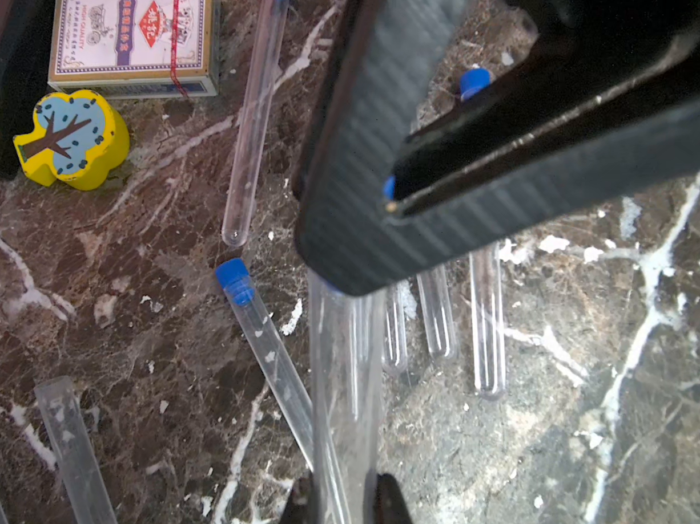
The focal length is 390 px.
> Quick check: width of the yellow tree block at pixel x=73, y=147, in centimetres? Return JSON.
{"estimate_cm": 5.1}
